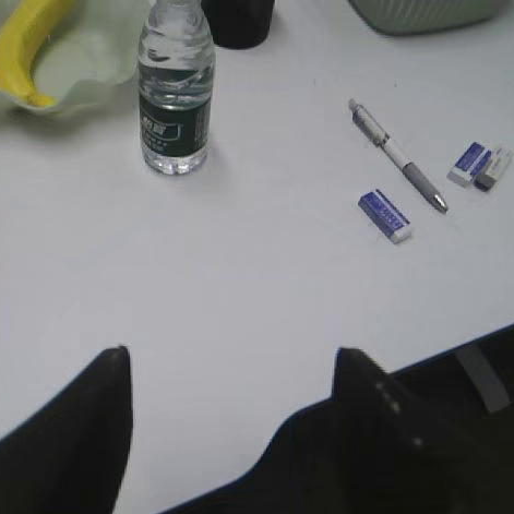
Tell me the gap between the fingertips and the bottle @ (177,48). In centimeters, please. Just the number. 30.9
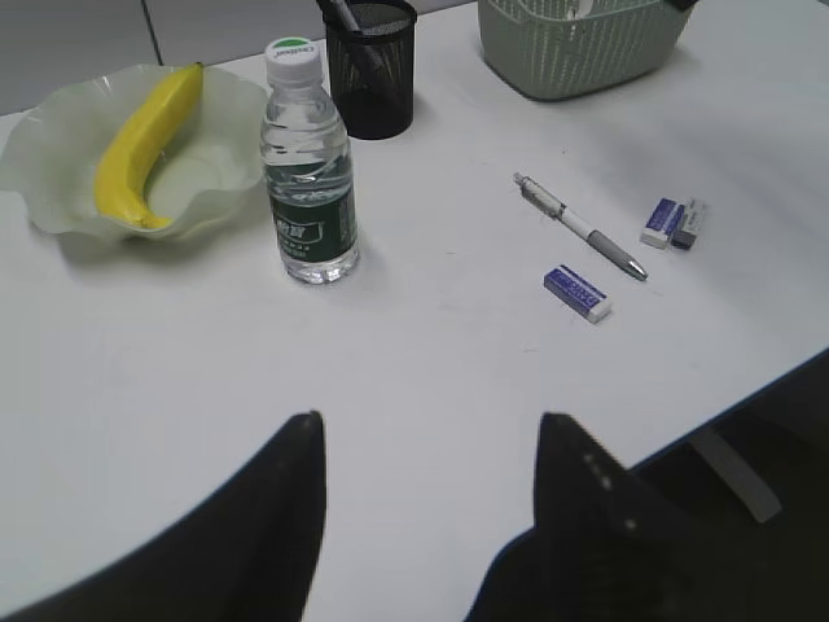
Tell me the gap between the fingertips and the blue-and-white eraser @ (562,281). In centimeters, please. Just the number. 36.6
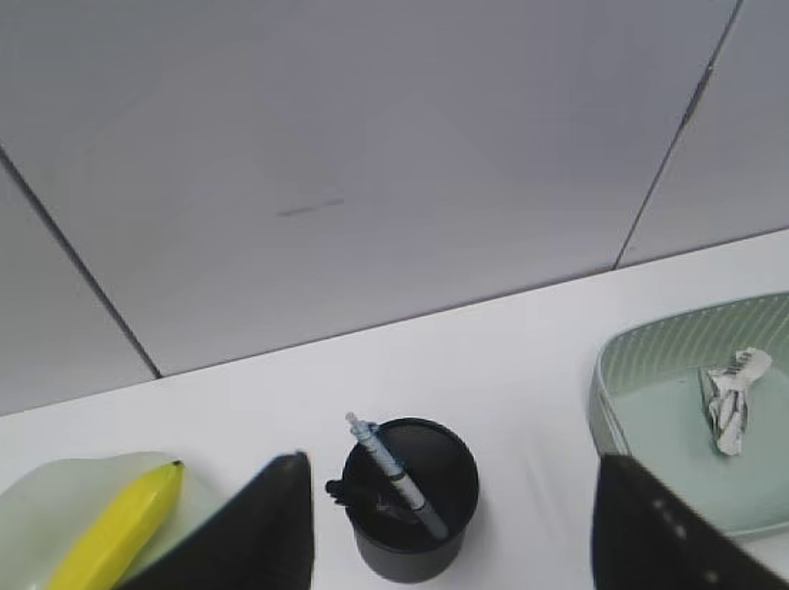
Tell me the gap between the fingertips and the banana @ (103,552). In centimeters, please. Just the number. 40.0
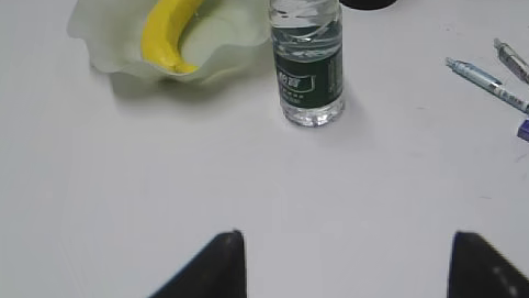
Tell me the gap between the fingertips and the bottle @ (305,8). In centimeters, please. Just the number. 30.4
